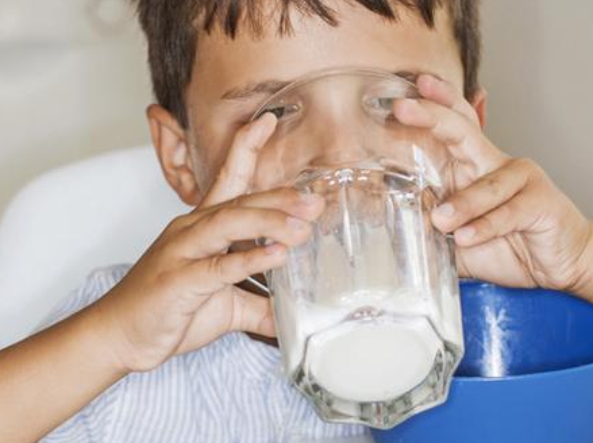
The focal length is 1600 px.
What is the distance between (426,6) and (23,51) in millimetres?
1267

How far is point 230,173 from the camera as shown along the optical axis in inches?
34.8

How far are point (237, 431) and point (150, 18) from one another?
0.31 meters

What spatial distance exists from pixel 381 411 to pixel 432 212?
10 cm

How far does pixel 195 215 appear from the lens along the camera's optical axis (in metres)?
0.86

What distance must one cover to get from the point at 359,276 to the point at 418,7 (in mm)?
334

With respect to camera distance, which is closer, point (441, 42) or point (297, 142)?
point (297, 142)

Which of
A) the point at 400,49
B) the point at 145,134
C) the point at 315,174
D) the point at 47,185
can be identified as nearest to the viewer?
the point at 315,174

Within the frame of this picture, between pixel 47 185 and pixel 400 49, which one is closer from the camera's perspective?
pixel 400 49

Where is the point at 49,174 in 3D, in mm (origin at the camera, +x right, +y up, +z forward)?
(-205, 39, 1322)

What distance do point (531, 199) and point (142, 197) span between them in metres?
0.53

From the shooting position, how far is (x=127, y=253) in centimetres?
133

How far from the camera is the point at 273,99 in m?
0.89

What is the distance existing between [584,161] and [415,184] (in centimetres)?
101

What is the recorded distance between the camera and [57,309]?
1.19 m

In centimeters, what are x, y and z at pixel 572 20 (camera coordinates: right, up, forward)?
(31, 22, 178)

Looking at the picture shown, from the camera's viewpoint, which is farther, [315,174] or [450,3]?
[450,3]

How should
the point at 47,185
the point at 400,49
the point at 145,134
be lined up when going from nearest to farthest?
1. the point at 400,49
2. the point at 47,185
3. the point at 145,134

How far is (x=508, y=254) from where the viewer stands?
94 centimetres

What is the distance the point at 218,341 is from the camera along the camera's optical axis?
45.6 inches

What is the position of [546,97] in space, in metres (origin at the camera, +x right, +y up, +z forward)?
(0.29, 0.15, 1.88)

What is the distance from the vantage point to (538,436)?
2.75ft

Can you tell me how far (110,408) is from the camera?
1.09 meters
